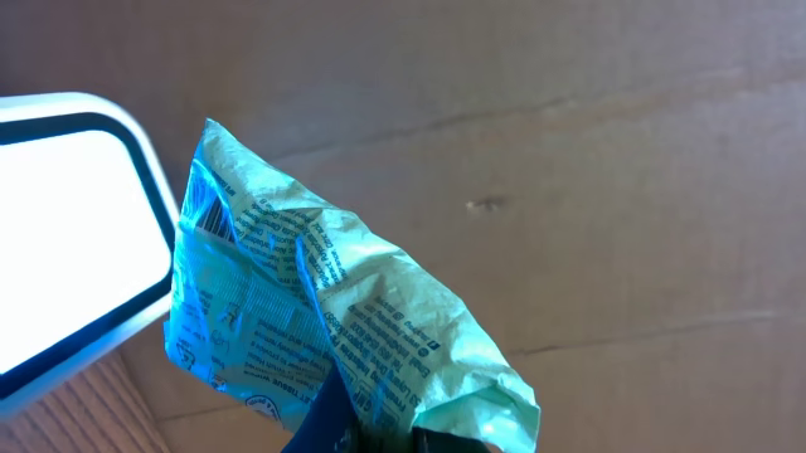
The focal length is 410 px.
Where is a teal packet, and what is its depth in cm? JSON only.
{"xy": [306, 300], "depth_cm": 9.3}
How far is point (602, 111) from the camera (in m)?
0.20
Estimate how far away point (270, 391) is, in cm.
10.2
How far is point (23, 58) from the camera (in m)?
0.20
